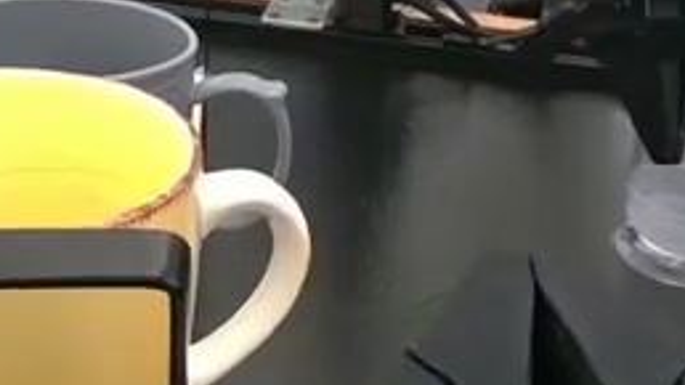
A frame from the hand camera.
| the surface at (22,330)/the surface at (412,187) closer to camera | the surface at (22,330) |
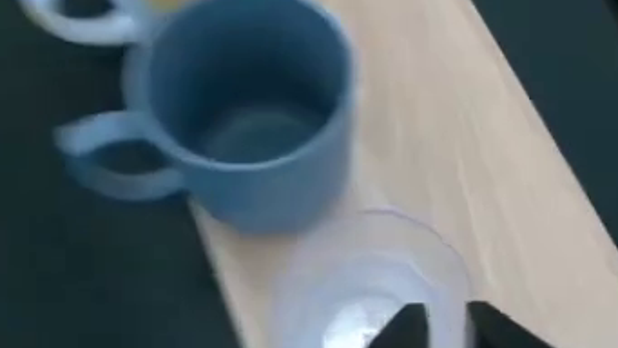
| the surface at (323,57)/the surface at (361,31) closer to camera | the surface at (323,57) |
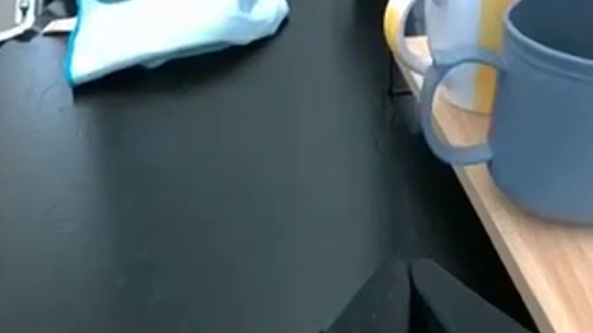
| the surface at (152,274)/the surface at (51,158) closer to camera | the surface at (152,274) |
